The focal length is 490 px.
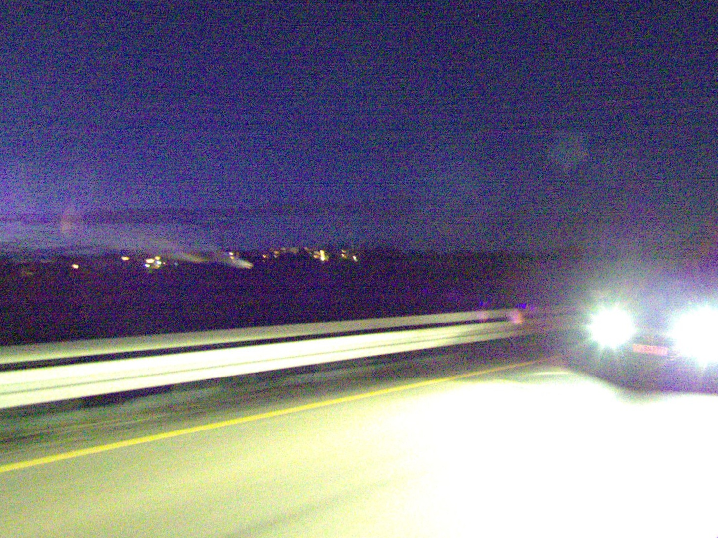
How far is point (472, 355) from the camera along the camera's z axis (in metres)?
9.47

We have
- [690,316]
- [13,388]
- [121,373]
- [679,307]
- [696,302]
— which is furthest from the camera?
[13,388]

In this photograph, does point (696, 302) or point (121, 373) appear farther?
point (121, 373)

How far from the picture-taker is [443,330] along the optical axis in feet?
27.0

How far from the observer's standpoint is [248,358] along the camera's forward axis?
164 ft

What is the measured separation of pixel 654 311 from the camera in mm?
7752

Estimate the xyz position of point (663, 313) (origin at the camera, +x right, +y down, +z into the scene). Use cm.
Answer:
(478, 67, 778)

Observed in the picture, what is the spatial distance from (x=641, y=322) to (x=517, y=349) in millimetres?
3058

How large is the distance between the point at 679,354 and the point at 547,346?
11.6ft

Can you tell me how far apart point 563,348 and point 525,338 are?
80cm

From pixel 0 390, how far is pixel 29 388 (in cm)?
1855

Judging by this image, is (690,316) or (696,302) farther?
(696,302)

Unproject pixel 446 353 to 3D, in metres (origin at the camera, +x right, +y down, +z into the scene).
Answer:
(1.61, 1.50, 9.11)

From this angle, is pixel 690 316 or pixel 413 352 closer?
pixel 690 316

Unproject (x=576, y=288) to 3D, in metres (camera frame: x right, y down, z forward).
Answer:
(28.76, 2.49, 65.26)

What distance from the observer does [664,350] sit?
7293 mm

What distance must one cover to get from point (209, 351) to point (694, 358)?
23.0 feet

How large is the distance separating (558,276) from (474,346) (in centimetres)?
6728

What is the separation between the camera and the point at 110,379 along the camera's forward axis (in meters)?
63.6

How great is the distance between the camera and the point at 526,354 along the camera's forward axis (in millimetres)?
9549

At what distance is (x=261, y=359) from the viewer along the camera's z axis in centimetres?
4834

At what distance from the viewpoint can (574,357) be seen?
30.2 ft

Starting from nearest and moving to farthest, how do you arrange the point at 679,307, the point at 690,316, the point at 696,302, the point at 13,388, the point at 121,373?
the point at 690,316 < the point at 679,307 < the point at 696,302 < the point at 121,373 < the point at 13,388
